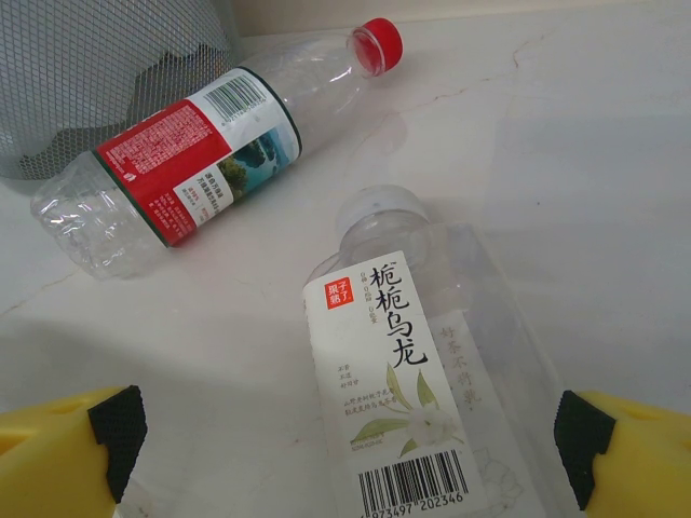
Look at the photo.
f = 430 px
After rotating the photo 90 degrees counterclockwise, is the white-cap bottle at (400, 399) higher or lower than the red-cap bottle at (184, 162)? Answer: higher
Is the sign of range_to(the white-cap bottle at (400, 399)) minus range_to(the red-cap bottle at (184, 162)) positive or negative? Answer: negative
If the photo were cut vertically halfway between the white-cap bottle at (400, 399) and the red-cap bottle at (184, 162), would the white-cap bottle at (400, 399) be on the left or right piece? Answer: right
